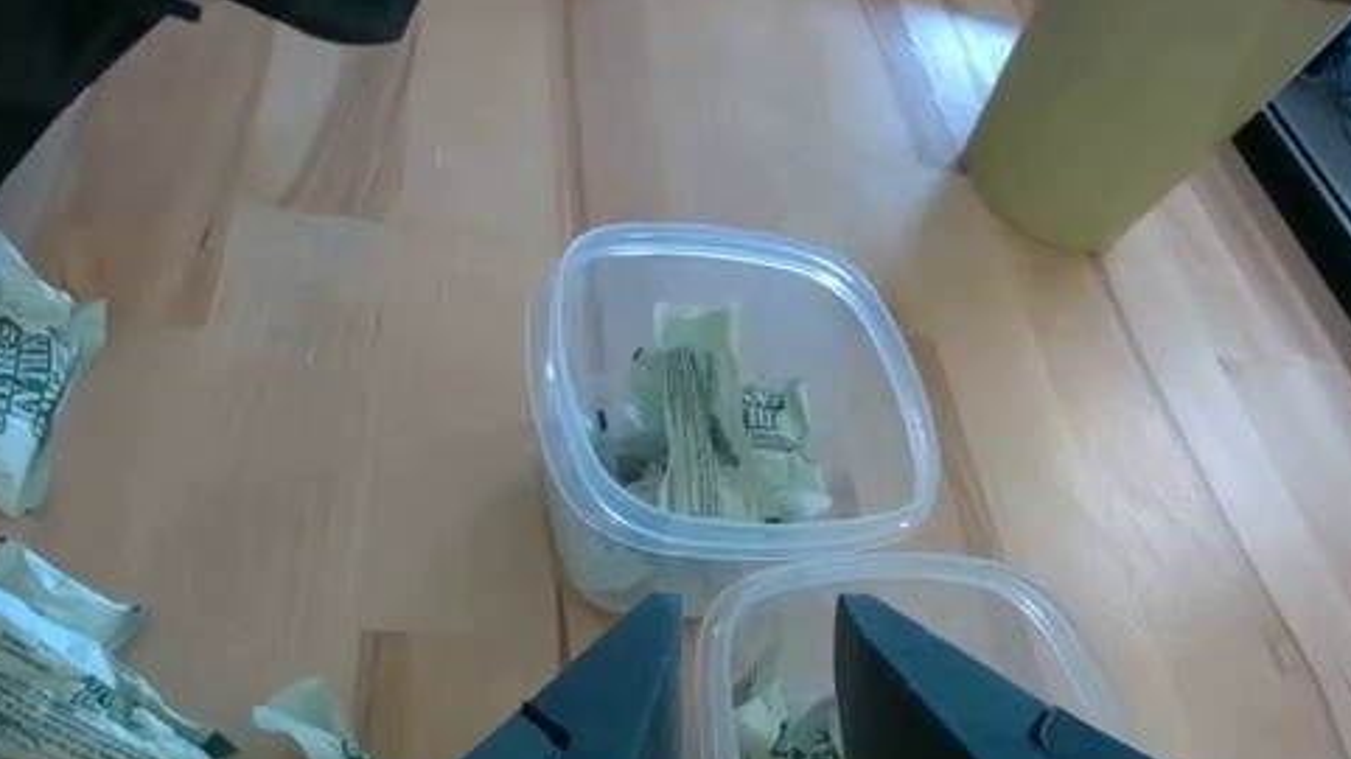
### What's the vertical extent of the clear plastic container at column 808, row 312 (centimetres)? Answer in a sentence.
In this pose, the height of the clear plastic container at column 808, row 312 is 5.7 centimetres.

